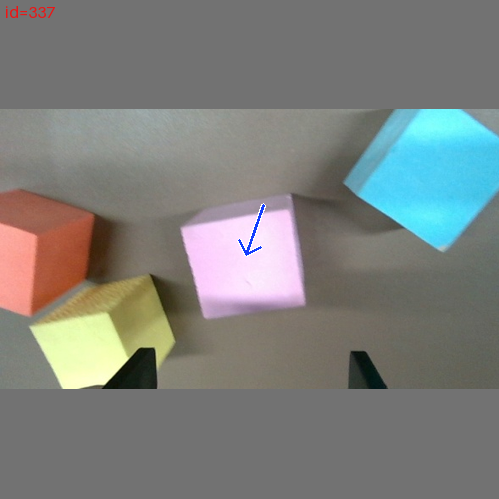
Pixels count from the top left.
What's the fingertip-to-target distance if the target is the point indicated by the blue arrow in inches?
2.4
